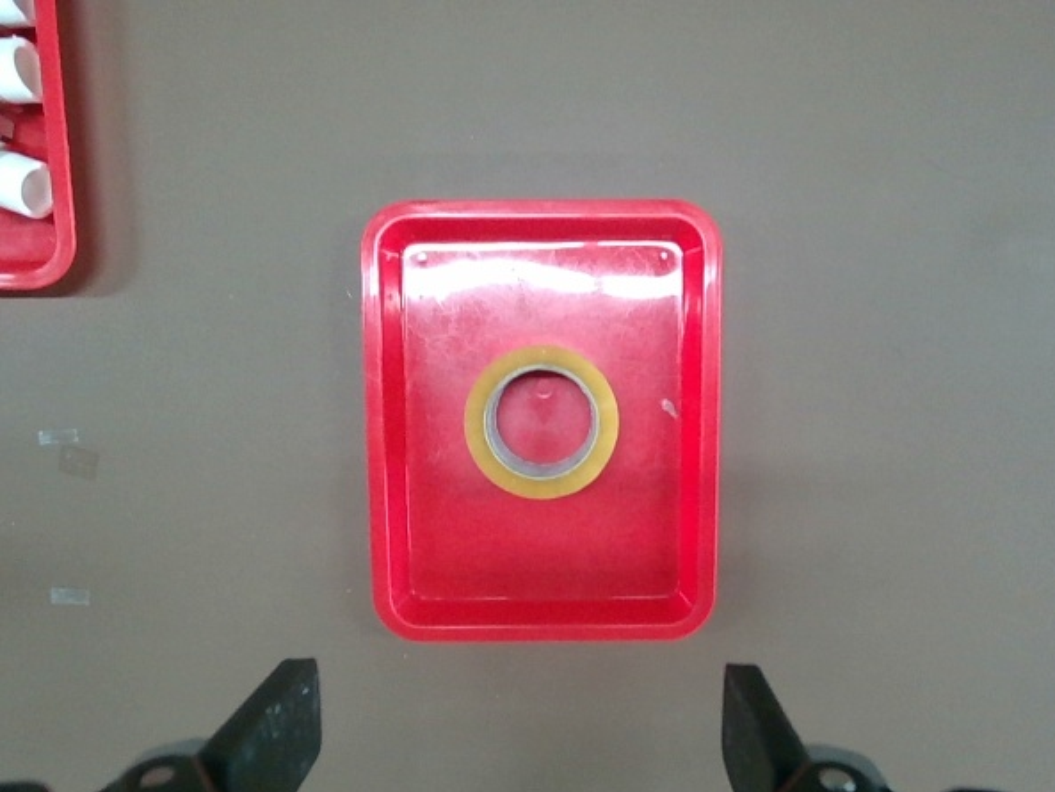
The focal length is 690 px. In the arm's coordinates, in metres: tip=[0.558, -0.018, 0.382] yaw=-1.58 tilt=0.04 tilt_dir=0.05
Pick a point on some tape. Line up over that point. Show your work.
Tape: at (520, 476)
Spot straight below the gripper: (556, 478)
Offset right in the image: about -0.026 m
Offset up in the image: about 0.002 m
Image right, in the arm's axes = (cos(yaw), sin(yaw)) = (cos(-1.58), sin(-1.58)) = (-0.009, -1.000)
Image up, in the arm's axes = (-sin(yaw), cos(yaw)) = (1.000, -0.009)
Move = offset right * image right + offset up * image up = -0.026 * (-0.009, -1.000) + 0.002 * (1.000, -0.009) = (0.002, 0.026) m
Target = tip + move = (0.558, -0.018) + (0.002, 0.026) = (0.560, 0.008) m
Length of the move = sqrt(0.002^2 + 0.026^2) = 0.026 m
Lined up before the move (within 0.02 m)? 0.026 >= 0.02, so no
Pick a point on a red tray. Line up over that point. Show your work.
Red tray: at (543, 333)
Spot straight below the gripper: (556, 478)
Offset right in the image: about -0.009 m
Offset up in the image: about 0.107 m
Image right, in the arm's axes = (cos(yaw), sin(yaw)) = (cos(-1.58), sin(-1.58)) = (-0.009, -1.000)
Image up, in the arm's axes = (-sin(yaw), cos(yaw)) = (1.000, -0.009)
Move = offset right * image right + offset up * image up = -0.009 * (-0.009, -1.000) + 0.107 * (1.000, -0.009) = (0.107, 0.008) m
Target = tip + move = (0.558, -0.018) + (0.107, 0.008) = (0.665, -0.010) m
Length of the move = sqrt(0.107^2 + 0.008^2) = 0.107 m
Lined up before the move (within 0.02 m)? 0.107 >= 0.02, so no
